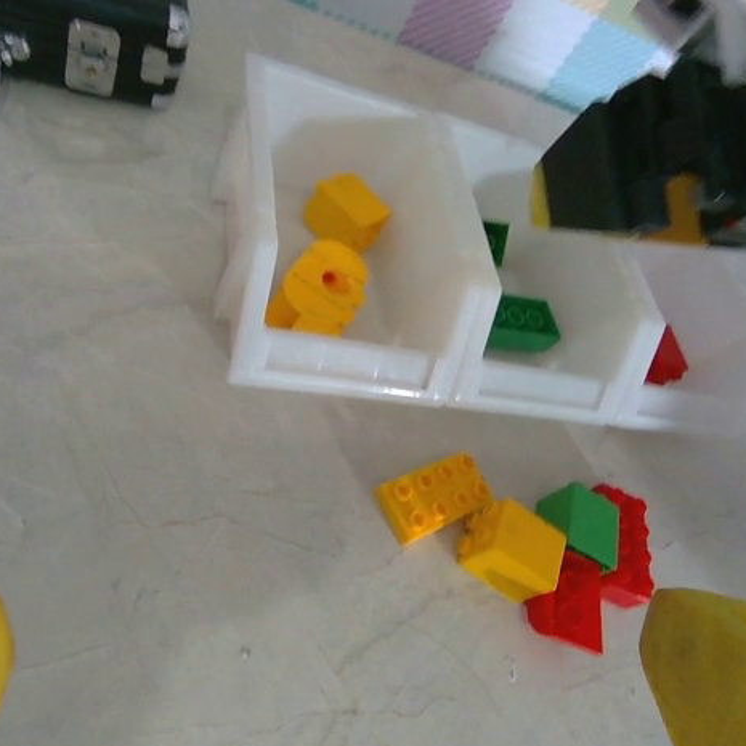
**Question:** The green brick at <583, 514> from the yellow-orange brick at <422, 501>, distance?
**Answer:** The vector from the green brick at <583, 514> to the yellow-orange brick at <422, 501> has a length of 3.5 inches.

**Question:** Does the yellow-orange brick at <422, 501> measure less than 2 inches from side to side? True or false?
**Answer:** true

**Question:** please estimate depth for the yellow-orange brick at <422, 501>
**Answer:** The camera is separated from the yellow-orange brick at <422, 501> by 12.8 inches.

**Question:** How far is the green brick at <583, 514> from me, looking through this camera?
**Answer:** Seen from the camera, the green brick at <583, 514> lies at a depth of 13.3 inches.

